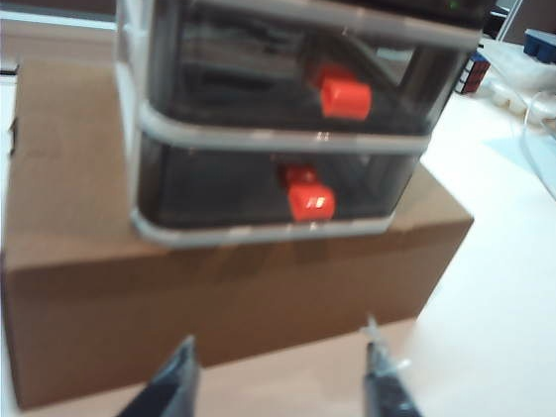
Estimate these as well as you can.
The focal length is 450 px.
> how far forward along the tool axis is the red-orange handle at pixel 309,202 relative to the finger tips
Approximately 9.8 centimeters.
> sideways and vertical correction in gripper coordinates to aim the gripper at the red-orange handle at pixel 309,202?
Right: 0.2 centimeters and down: 2.1 centimeters.
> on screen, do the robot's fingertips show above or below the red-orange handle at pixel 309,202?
Below.
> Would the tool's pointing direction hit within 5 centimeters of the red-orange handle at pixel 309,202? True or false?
True.
